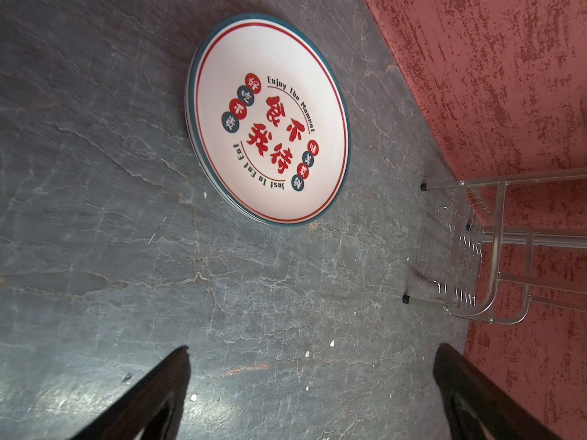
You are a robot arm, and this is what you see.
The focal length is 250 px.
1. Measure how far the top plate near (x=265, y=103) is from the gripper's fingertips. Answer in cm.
roughly 24.5cm
